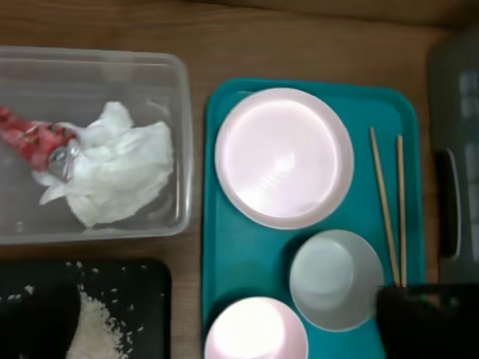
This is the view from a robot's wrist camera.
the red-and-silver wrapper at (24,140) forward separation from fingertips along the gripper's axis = 269 millimeters.
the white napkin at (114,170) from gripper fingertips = 317 millimeters.
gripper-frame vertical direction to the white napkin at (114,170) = Down.
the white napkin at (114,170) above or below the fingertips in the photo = Above.
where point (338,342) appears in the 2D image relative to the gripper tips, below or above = Below.
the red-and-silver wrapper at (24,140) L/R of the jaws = Left.
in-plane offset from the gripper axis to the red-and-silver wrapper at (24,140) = Left by 228 millimeters; down by 44 millimeters.
